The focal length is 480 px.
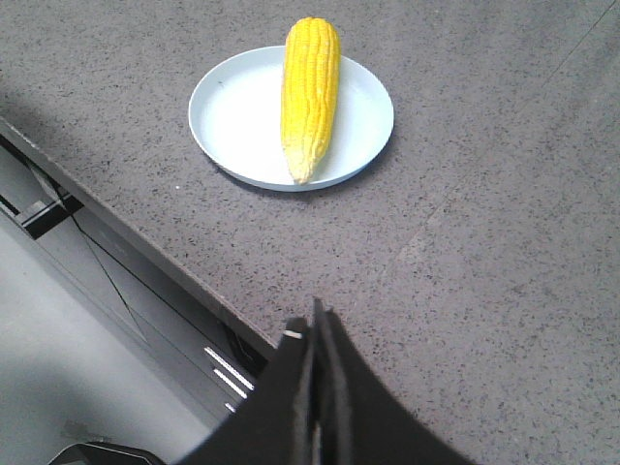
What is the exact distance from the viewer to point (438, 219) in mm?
386

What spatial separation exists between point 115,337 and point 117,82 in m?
0.838

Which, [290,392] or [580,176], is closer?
[290,392]

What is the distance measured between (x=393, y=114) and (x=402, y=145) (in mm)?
41

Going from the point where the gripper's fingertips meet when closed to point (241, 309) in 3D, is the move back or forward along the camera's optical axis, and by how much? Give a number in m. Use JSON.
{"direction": "forward", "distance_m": 0.216}

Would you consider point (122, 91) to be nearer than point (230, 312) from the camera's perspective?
No

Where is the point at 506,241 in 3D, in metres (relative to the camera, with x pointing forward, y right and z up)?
(0.376, 0.156, -0.016)

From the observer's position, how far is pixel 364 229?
0.377m

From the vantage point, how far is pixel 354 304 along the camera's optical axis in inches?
13.33

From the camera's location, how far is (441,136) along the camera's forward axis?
1.453 feet

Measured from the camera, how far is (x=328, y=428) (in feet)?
0.261

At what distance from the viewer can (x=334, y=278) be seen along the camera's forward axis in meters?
0.350

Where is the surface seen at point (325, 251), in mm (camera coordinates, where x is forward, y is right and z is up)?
(363, 14, -23)

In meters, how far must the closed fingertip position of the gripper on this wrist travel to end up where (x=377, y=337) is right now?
0.219

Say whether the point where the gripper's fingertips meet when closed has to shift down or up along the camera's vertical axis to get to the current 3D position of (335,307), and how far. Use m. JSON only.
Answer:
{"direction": "down", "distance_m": 0.029}

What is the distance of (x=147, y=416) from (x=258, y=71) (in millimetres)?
852

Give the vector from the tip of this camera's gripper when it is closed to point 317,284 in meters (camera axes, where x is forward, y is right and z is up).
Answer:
(0.230, 0.005, -0.014)

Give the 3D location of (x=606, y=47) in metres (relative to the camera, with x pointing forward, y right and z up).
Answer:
(0.541, 0.338, 0.195)

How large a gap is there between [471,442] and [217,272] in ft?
0.652

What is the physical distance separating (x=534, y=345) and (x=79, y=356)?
1.062m

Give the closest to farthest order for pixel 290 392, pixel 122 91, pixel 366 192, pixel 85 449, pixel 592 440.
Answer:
pixel 290 392
pixel 592 440
pixel 366 192
pixel 122 91
pixel 85 449

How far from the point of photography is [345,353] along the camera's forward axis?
93 millimetres

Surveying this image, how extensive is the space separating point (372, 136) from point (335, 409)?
365 mm

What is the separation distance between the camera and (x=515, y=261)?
0.366 meters

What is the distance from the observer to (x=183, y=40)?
50.9 cm

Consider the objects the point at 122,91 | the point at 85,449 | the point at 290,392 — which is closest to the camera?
the point at 290,392
